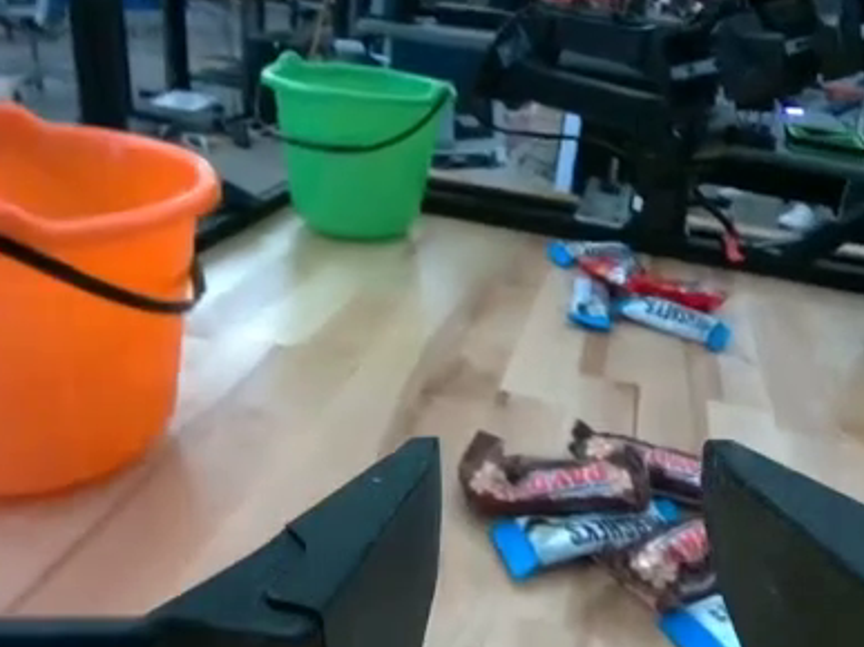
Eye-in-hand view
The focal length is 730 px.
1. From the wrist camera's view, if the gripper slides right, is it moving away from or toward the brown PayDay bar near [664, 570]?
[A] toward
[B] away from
[A]
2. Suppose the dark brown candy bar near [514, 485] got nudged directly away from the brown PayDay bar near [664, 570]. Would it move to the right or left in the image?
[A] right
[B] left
[B]
